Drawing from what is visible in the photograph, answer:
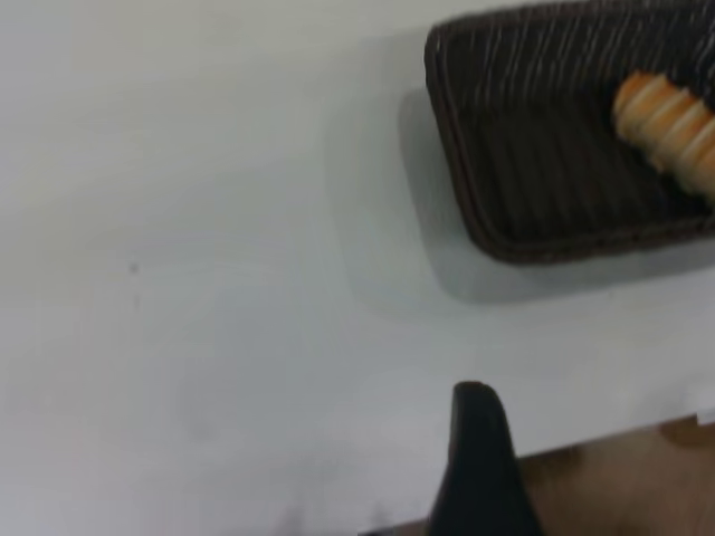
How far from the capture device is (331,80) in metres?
0.595

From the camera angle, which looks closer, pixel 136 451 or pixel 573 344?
pixel 136 451

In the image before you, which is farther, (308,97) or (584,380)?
(308,97)

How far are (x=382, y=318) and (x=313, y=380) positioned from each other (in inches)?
2.79

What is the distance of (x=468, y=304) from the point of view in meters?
0.533

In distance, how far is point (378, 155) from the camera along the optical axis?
57.3 centimetres

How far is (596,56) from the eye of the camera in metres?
0.552

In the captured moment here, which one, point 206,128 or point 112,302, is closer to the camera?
point 112,302

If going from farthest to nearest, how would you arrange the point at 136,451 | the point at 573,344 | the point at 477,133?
the point at 477,133
the point at 573,344
the point at 136,451

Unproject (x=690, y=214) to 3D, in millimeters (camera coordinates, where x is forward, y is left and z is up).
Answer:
(556, -262, 49)

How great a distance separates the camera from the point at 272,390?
1.645ft

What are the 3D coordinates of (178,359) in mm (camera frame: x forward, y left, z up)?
(506, 138, -61)

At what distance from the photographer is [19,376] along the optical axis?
497mm

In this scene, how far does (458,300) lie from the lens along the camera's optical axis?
53.3 centimetres

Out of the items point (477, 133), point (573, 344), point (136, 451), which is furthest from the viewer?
point (477, 133)

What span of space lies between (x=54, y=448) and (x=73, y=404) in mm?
31

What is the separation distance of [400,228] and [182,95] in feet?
0.713

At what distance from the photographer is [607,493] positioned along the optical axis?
1261mm

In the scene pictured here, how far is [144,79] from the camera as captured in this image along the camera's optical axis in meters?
0.584

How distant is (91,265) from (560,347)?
364 millimetres

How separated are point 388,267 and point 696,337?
0.245 meters

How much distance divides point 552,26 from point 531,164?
0.350ft

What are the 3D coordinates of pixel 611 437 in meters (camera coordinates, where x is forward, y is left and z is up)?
(0.505, -0.180, -0.118)
